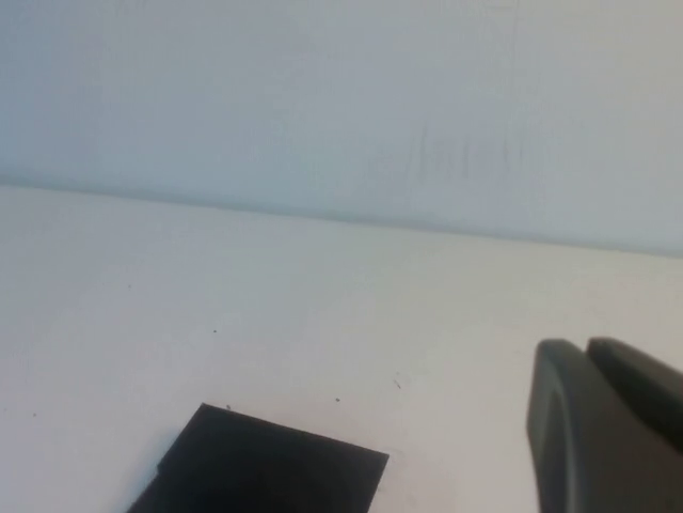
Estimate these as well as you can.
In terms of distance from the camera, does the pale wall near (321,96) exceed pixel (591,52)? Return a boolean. true
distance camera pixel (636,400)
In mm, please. 92
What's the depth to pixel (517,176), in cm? 77.1
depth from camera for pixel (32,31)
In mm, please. 831
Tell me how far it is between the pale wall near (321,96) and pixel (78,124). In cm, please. 36.9
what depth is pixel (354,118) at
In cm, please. 78.1
